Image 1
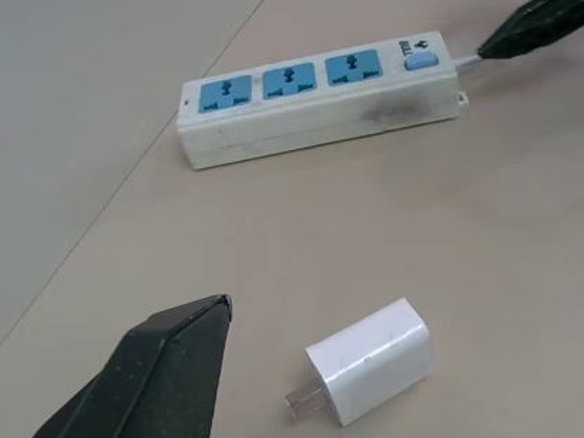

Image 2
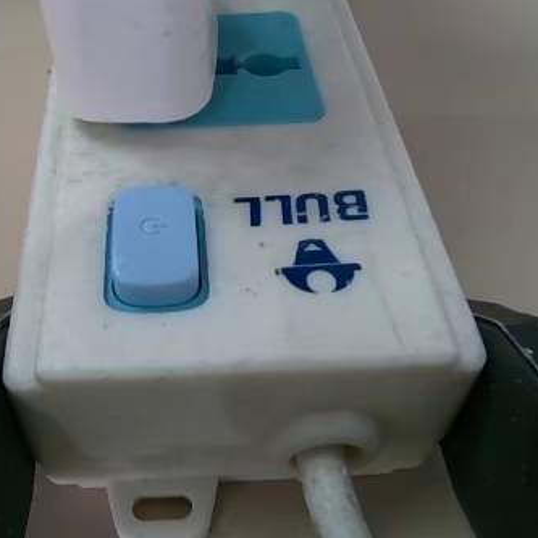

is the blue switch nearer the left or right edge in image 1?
right
